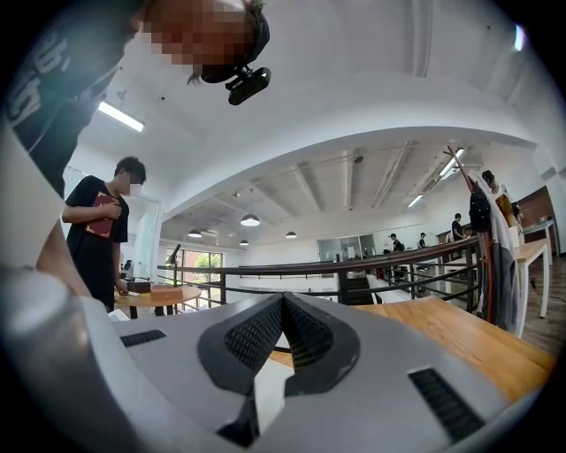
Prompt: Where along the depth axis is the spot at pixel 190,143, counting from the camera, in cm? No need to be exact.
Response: It's 255 centimetres away.

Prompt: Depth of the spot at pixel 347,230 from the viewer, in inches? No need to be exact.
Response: Close to 253 inches.

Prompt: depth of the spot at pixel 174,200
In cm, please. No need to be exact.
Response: Maybe 251 centimetres.

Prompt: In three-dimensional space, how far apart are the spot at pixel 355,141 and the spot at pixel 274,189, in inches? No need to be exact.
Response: Approximately 149 inches.

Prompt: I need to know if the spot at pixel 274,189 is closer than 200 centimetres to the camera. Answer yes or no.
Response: No

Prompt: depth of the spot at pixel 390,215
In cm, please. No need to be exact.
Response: 572 centimetres.

